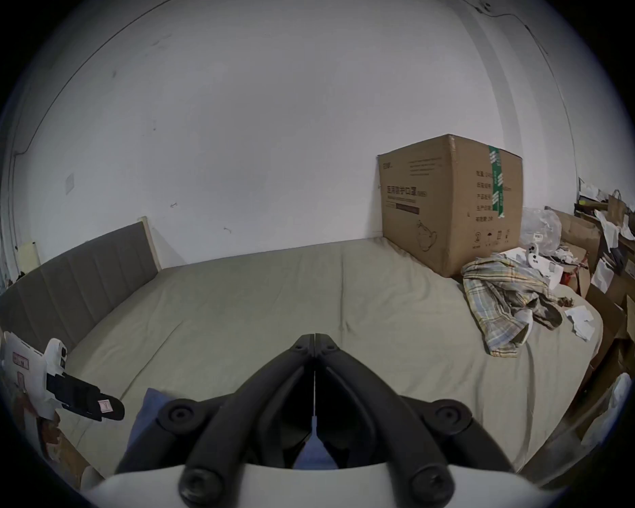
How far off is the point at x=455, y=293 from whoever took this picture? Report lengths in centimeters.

49.1 cm

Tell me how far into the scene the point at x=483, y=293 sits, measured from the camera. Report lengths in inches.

16.3 in

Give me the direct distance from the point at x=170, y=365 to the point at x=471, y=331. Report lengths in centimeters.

72.2 cm

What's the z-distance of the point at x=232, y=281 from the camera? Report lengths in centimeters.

74.8 cm

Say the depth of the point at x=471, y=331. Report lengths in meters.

0.338 m

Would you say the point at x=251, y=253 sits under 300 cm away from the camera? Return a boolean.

True

